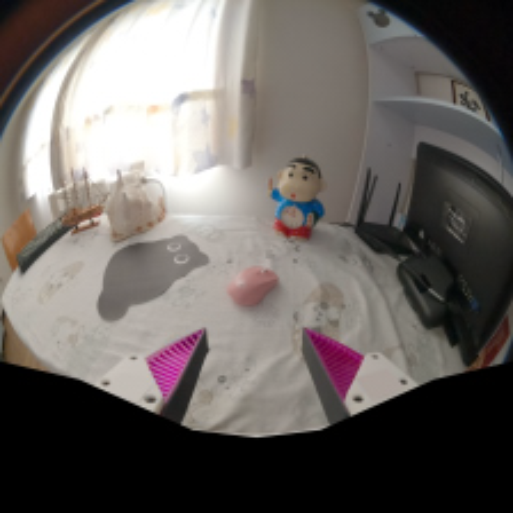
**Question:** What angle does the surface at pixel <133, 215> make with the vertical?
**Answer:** About 2°.

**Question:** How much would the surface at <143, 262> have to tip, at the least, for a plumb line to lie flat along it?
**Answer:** About 88°.

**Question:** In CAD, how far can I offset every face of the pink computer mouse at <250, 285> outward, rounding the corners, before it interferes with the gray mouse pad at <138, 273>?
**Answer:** About 4.2 inches.

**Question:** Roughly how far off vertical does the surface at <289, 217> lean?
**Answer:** About 1°.

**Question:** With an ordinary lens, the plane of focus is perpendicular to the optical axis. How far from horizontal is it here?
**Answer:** About 54°.

